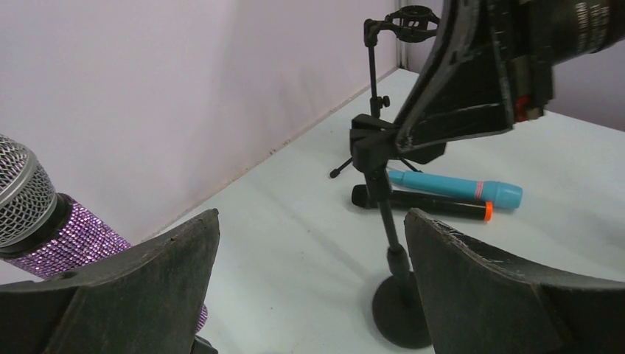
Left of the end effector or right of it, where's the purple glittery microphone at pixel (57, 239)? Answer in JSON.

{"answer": "left"}

